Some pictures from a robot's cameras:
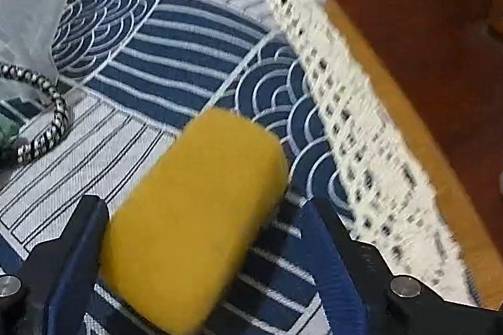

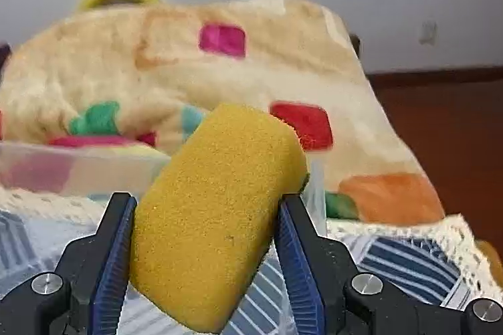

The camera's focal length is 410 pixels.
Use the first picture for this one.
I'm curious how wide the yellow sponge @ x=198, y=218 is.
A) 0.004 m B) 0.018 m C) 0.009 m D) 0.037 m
D)
